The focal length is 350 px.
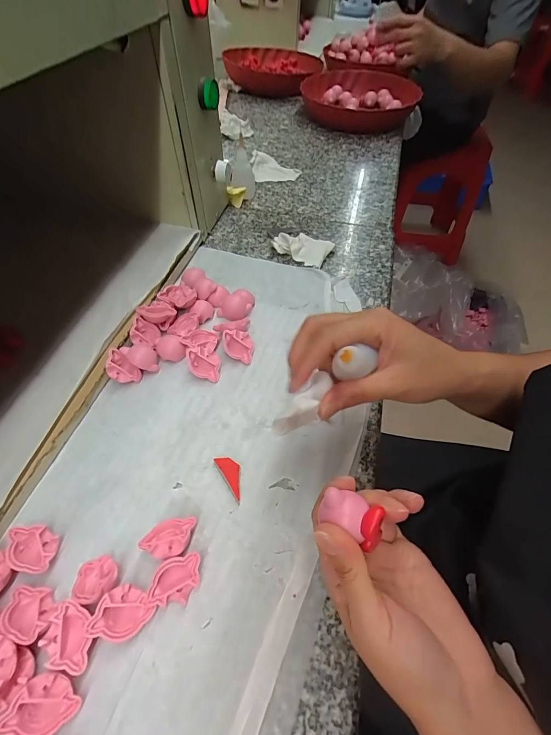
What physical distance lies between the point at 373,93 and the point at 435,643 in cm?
97.7

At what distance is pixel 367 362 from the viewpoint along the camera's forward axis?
8.32 inches

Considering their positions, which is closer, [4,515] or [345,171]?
[4,515]

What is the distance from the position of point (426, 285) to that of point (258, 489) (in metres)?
1.202

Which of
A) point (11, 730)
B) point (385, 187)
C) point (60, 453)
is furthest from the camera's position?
point (385, 187)

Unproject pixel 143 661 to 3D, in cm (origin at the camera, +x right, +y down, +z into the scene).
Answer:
(-7.9, 17.6, 20.9)

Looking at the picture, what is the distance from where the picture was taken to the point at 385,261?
453 millimetres

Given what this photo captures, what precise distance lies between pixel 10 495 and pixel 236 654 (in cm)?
19.0

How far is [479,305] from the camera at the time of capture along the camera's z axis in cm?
140.3

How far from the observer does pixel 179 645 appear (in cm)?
21.2

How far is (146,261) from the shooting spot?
1.292 ft

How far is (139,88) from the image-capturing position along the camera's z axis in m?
0.350

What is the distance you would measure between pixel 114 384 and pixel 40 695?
0.691 feet

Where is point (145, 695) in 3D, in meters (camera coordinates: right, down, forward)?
(-0.074, 0.188, 0.200)

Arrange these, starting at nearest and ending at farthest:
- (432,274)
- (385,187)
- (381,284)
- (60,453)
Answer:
(60,453) < (381,284) < (385,187) < (432,274)

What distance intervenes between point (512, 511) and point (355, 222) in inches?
17.12

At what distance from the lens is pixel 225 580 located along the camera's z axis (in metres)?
0.234

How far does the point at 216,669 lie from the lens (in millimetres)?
204

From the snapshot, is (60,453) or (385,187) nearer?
(60,453)

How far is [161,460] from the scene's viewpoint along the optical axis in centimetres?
28.2

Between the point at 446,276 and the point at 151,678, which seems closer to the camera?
the point at 151,678

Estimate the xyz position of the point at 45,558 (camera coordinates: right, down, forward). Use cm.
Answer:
(-15.2, 12.6, 23.0)

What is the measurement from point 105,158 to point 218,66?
60.5cm
